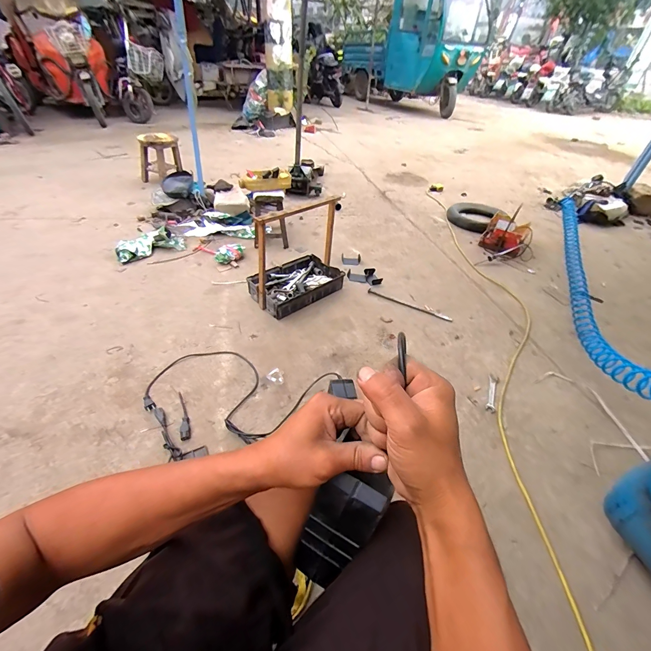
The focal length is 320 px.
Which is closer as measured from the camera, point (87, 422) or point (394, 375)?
point (394, 375)

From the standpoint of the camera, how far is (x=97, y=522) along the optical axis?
0.946ft

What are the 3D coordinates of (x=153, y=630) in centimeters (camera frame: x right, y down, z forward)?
(-17.1, 30.3, 31.5)

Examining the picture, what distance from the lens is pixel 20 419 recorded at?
797 mm

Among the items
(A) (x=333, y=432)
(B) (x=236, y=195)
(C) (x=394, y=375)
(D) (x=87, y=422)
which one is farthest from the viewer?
(B) (x=236, y=195)

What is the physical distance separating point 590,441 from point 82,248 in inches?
75.57

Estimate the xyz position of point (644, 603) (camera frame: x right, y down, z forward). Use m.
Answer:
(0.602, 0.526, 0.598)

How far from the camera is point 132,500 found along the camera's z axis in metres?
0.295

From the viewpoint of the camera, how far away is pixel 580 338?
106.9 cm

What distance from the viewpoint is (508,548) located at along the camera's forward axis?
678 mm

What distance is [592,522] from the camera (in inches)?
27.90

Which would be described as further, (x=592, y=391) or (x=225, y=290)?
(x=225, y=290)

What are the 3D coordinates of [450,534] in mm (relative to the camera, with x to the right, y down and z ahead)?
(88, 148, 223)

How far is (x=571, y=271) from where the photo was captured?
1360 millimetres

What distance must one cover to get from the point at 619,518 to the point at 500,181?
6.737 ft

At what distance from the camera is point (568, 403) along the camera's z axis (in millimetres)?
923

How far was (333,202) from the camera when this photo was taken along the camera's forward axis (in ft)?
3.514

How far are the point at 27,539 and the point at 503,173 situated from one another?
2698 millimetres

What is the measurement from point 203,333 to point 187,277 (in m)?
0.318

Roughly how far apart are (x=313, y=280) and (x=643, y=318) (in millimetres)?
1243

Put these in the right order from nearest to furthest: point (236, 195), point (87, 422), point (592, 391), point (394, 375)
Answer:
point (394, 375)
point (87, 422)
point (592, 391)
point (236, 195)

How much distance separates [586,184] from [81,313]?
2.539 m

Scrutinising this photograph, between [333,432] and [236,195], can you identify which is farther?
[236,195]
